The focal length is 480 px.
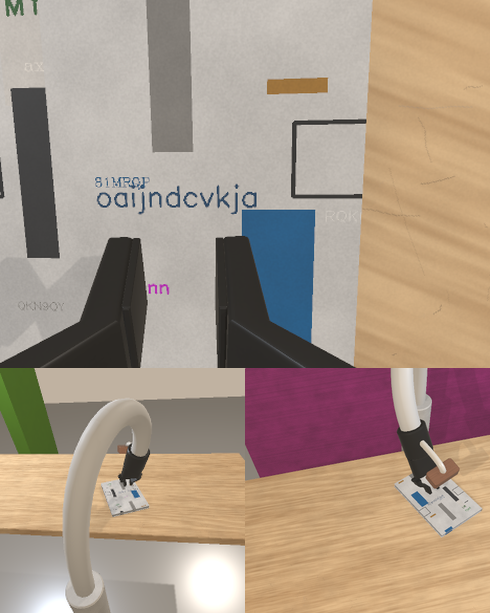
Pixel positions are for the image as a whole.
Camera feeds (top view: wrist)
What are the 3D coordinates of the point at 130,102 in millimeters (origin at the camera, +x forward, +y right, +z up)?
(143, -34, 24)

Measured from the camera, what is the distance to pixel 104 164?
5.76 inches

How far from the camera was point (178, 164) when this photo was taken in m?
0.15

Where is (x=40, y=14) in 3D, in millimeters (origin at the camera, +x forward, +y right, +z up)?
(140, -60, 50)

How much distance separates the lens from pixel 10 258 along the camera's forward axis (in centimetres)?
15.2

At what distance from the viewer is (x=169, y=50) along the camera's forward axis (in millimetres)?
141

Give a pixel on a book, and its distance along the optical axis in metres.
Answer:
(157, 148), 0.145 metres

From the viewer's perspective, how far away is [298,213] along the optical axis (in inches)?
5.81

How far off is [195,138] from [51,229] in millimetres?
55

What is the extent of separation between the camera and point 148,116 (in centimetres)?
14.4

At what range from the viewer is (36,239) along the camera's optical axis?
0.494ft

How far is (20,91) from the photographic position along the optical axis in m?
0.14
